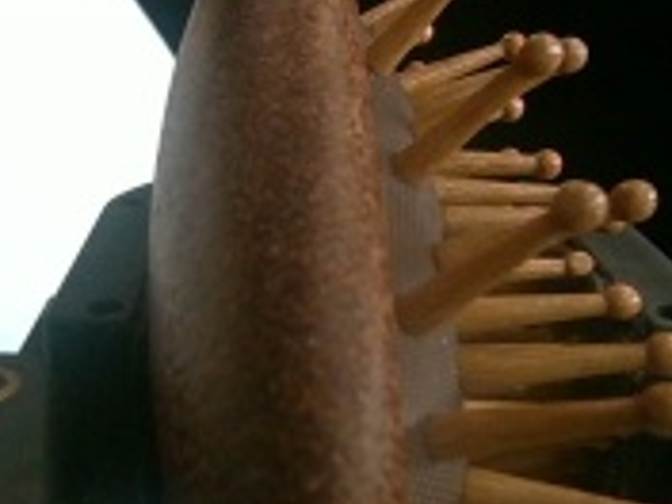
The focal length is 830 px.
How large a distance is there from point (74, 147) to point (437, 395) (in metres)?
0.32

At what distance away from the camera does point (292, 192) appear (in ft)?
0.22

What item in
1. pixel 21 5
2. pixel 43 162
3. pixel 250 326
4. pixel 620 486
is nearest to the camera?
pixel 250 326

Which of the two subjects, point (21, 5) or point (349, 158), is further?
point (21, 5)

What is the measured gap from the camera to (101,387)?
3.09 inches

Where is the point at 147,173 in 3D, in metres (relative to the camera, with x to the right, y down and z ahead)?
(-0.093, -0.038, 0.401)

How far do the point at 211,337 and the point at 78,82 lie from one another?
0.37 metres

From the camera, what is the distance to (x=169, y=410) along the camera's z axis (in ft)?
0.23

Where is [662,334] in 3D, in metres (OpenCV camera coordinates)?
(0.032, 0.008, 0.083)

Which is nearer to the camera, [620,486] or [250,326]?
[250,326]

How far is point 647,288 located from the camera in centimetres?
9.0

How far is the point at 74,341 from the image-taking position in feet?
0.26

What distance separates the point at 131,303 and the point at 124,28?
41.7 centimetres

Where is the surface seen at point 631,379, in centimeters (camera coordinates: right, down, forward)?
(2.9, 1.2, 8.4)

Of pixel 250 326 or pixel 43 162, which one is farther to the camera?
pixel 43 162

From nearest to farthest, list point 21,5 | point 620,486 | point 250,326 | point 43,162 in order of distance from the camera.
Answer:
point 250,326 → point 620,486 → point 43,162 → point 21,5

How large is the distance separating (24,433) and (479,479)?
0.136 feet

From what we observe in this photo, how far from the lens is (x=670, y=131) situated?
1012mm

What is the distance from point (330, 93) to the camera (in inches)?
2.88

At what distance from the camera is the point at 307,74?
7.3 cm

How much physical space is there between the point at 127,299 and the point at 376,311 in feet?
0.10

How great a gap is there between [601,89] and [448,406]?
1.03 m

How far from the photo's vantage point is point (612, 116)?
103.6cm
